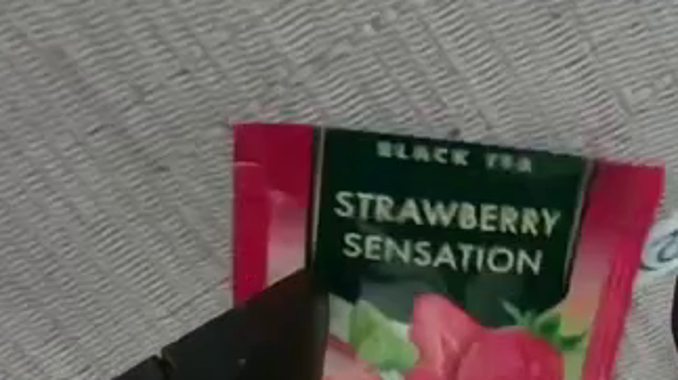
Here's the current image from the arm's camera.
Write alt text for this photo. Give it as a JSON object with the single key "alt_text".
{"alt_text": "A red and dark green packet of Strawberry Sensation black tea on a pale textured surface, with a black gripper part in front of it."}

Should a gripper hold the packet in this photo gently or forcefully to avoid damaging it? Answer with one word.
Gently

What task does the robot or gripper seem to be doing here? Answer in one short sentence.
It seems to be reaching for a packet of tea lying on a pale textured surface.

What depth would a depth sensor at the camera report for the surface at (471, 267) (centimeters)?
From the viewpoint of this photo, the surface at (471, 267) is 11.3 centimeters away.

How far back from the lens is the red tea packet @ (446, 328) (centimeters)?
The red tea packet @ (446, 328) is at a depth of 11.7 centimeters.

